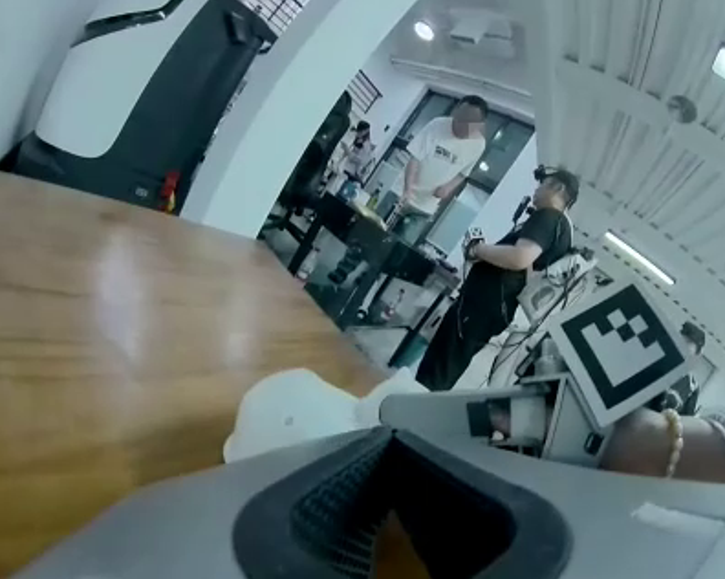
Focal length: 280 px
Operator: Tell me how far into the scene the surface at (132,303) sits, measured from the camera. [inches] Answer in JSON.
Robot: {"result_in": 8.3}
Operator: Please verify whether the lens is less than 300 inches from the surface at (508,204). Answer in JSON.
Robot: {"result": true}
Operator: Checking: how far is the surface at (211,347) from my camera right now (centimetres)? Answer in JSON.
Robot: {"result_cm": 23.2}
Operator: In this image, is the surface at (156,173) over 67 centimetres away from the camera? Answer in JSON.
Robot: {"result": true}
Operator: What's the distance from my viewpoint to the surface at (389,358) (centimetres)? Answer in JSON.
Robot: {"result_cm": 218.4}
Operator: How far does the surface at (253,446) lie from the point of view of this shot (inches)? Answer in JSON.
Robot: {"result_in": 5.3}
